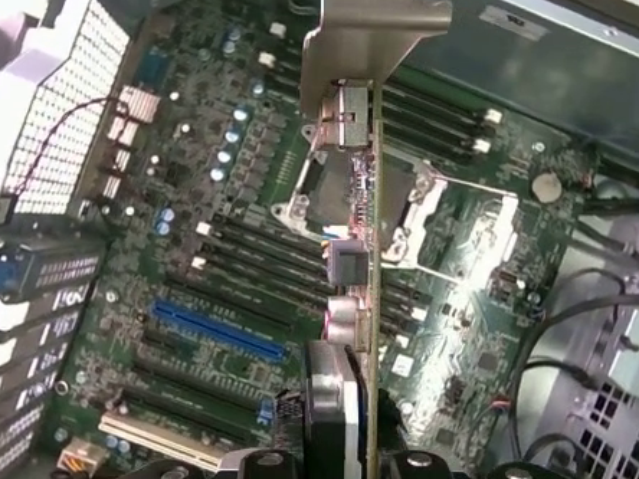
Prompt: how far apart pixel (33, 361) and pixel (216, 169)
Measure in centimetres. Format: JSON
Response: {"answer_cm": 15.8}

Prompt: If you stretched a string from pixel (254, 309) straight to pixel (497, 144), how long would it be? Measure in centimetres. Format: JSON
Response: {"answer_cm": 19.4}

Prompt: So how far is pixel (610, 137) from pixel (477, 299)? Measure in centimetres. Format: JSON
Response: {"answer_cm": 13.3}

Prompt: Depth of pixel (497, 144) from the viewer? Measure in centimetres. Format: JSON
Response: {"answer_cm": 37.7}

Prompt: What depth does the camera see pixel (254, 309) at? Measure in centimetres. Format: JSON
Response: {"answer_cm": 37.0}

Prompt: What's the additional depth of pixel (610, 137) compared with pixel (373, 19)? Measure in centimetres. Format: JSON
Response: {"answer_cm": 25.0}

